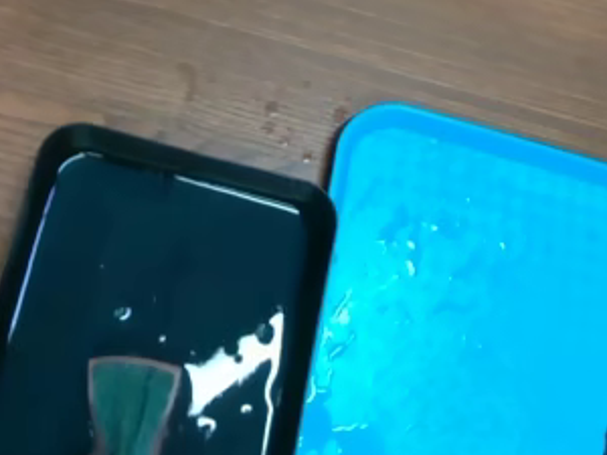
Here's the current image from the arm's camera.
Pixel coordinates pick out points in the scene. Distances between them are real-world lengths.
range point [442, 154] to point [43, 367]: 310 millimeters
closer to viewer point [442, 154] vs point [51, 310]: point [51, 310]
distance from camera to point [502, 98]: 521 millimeters
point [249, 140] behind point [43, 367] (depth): 69 millimeters
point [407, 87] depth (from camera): 501 millimeters
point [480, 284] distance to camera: 478 millimeters
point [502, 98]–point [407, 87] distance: 81 millimeters
